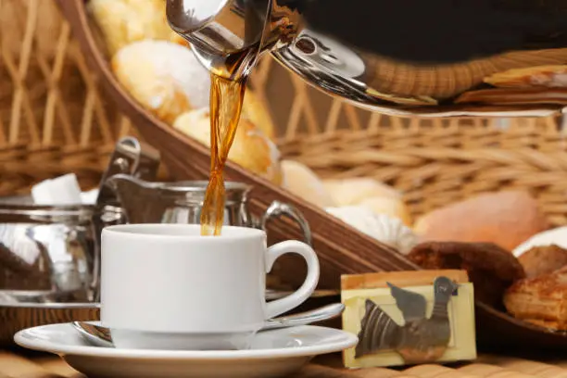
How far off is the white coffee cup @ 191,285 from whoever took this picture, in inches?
Approximately 28.2 inches.
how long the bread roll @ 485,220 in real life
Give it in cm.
Approximately 9.2 centimetres.
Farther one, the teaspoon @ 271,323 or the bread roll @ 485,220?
The bread roll.
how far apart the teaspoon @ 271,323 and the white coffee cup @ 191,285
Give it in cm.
Approximately 6.8 centimetres.
